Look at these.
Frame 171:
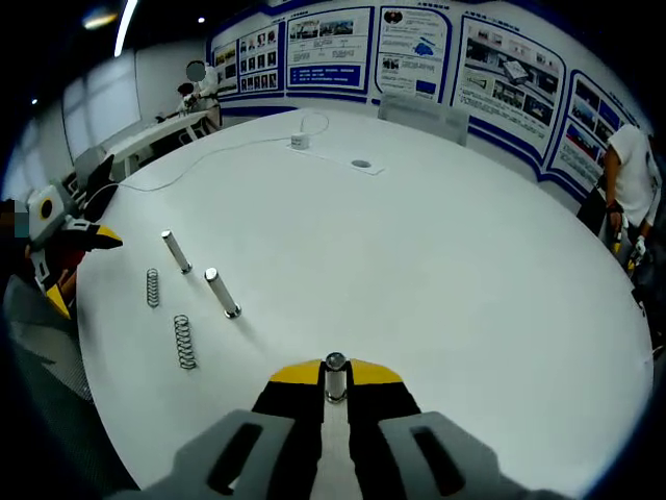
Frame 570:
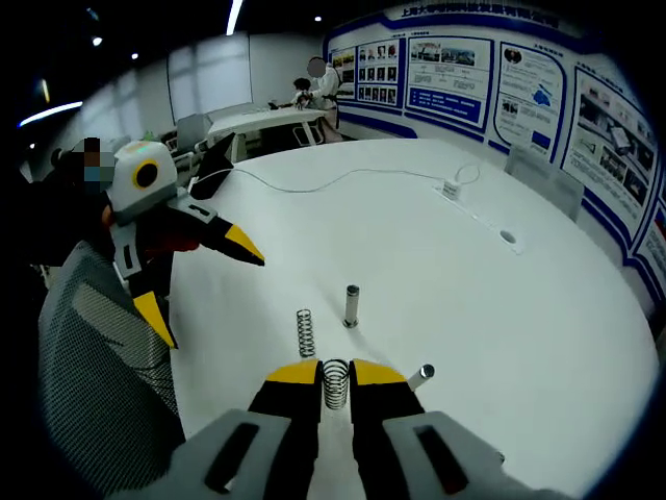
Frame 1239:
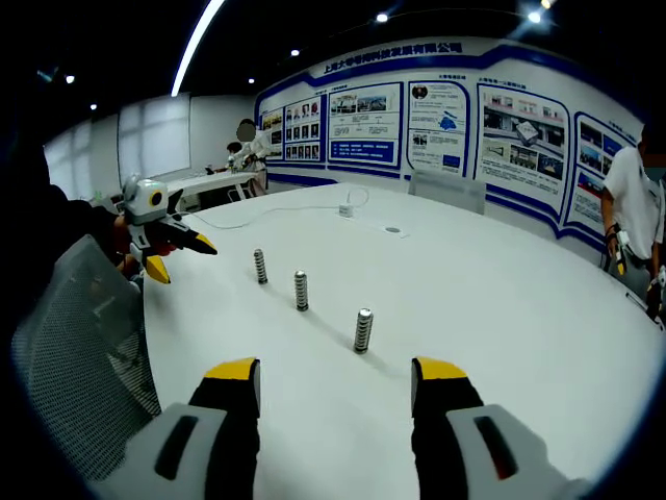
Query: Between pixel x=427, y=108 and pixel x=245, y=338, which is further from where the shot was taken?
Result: pixel x=427, y=108
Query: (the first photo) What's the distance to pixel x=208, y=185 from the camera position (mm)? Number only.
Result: 362
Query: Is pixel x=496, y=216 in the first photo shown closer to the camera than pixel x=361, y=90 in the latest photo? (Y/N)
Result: Y.
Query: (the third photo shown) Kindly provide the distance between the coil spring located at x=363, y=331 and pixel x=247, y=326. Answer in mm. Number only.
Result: 150
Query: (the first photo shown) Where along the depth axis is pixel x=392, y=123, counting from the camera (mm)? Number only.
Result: 837
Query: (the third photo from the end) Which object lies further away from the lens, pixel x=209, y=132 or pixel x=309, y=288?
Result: pixel x=209, y=132
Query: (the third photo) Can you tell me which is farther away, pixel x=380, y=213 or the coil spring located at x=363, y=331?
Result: pixel x=380, y=213
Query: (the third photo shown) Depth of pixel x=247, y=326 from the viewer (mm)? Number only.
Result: 257
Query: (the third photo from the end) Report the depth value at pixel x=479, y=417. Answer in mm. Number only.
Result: 123
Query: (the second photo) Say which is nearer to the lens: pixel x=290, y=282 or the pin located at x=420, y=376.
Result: pin located at x=420, y=376
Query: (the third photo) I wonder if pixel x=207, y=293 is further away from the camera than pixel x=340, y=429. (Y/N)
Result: Y.
